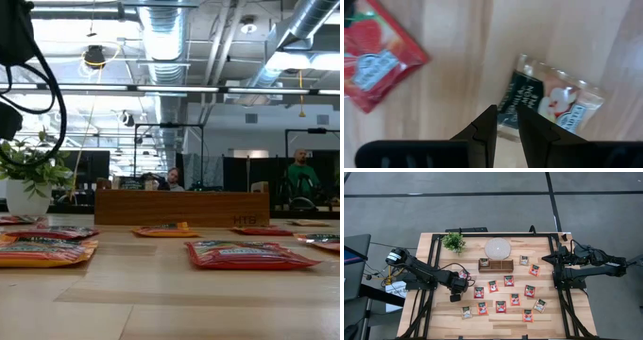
Robot, is the pale tea sachet at (549, 105) under 6 cm from your finger tips?
=> Yep.
Robot, is the red sachet at (376, 70) under 4 cm from your finger tips?
=> Nope.
